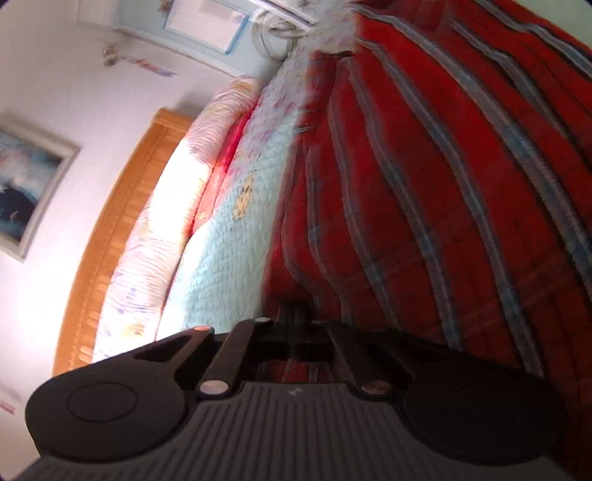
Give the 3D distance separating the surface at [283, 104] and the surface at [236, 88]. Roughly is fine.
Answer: I get 68 centimeters.
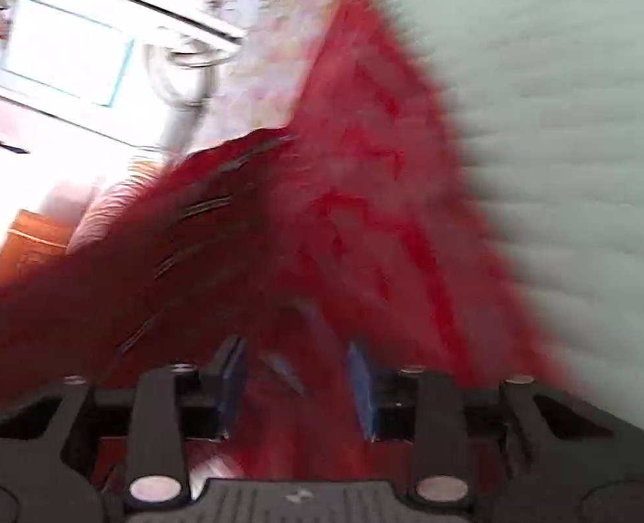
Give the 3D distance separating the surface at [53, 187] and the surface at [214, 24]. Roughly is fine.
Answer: I get 100 centimeters.
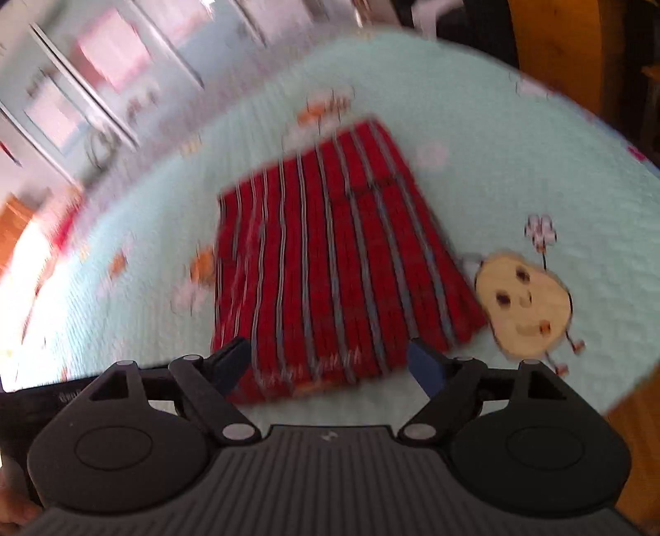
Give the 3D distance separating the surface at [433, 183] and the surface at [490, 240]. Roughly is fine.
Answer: I get 10 centimeters.
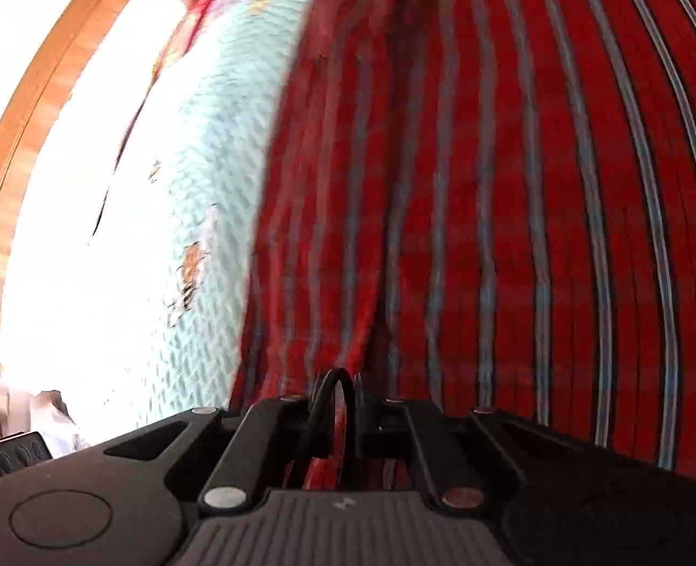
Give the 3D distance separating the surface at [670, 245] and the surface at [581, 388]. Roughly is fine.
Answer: I get 7 centimeters.
